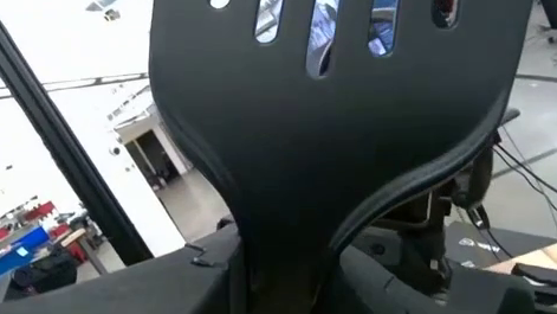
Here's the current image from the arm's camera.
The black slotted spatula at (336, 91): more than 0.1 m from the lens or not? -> No.
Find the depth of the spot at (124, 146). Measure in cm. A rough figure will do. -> 445 cm.
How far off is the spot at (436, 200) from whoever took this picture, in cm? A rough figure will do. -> 20 cm.
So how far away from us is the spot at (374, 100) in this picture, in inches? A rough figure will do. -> 3 in.
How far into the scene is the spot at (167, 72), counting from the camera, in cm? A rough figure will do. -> 8 cm.
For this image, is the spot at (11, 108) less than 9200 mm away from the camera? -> Yes.
